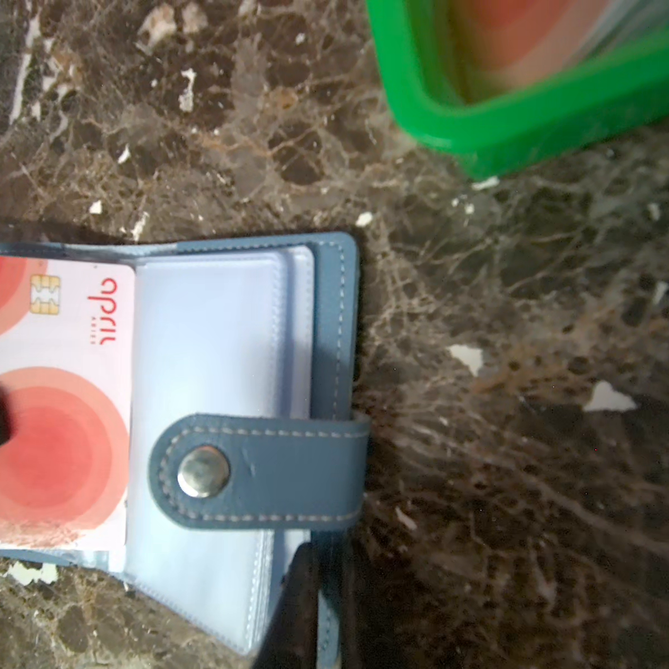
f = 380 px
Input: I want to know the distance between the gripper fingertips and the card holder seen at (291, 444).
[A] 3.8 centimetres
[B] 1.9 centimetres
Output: A
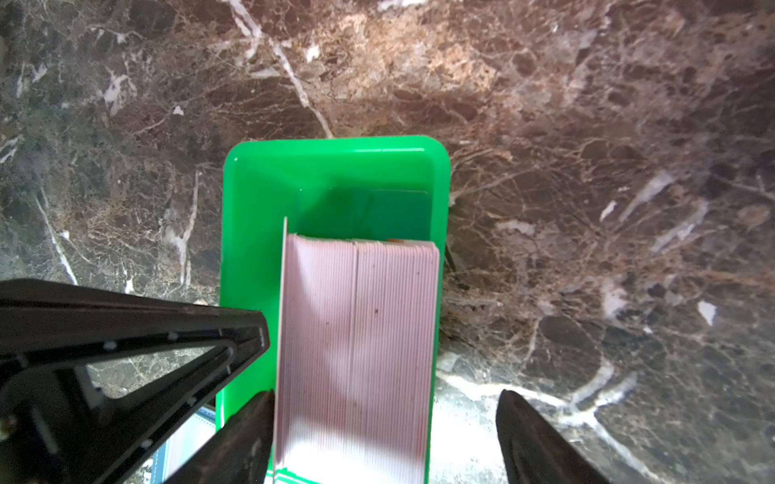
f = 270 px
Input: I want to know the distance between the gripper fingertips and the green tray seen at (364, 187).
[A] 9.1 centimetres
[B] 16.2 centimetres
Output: A
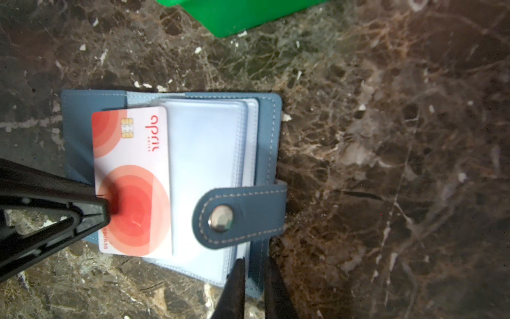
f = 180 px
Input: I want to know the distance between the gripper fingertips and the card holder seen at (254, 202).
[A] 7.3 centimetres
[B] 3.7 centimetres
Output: B
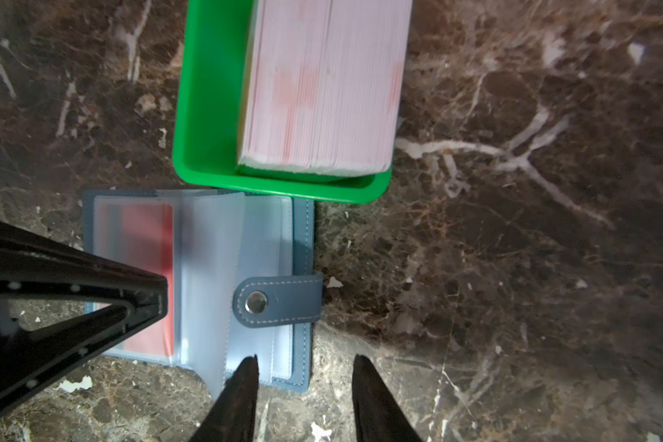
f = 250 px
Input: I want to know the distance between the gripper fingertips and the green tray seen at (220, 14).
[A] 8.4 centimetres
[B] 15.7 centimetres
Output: B
